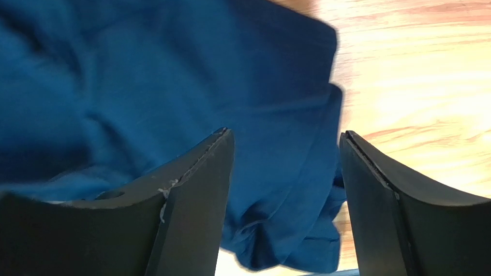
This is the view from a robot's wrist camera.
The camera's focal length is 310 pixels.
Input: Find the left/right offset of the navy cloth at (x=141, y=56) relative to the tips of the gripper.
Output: Around 0.098 meters left.
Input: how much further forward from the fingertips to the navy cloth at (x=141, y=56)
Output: 0.076 meters.
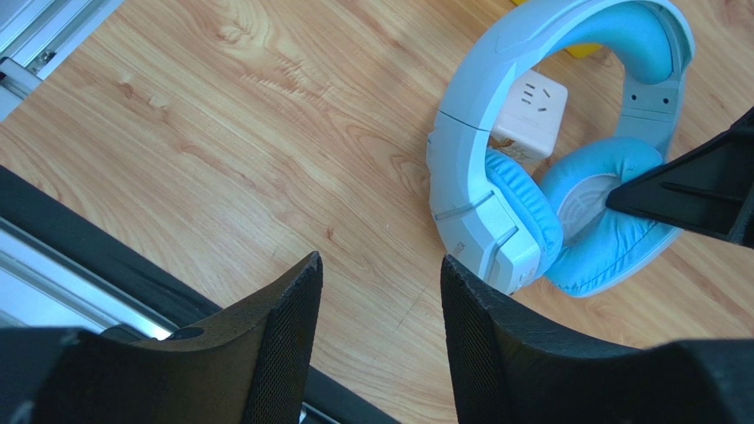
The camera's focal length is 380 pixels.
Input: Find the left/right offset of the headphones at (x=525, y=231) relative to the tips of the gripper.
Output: Around 0.085 meters right.
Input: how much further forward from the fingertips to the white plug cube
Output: 0.145 meters.
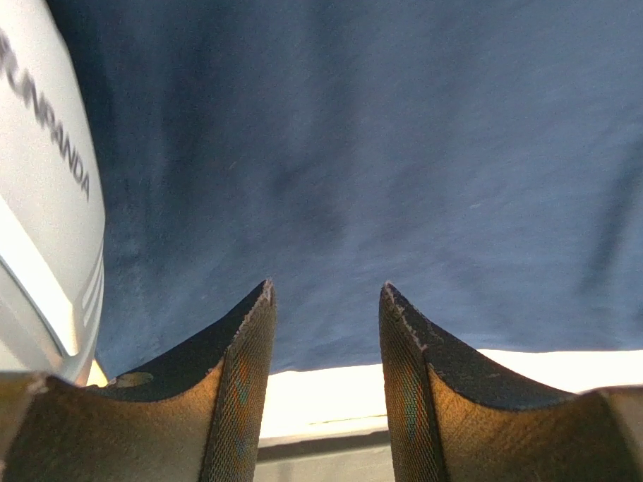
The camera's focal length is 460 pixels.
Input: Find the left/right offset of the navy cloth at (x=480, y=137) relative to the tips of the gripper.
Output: Around 0.054 meters right.
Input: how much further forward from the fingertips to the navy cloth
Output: 0.049 meters.
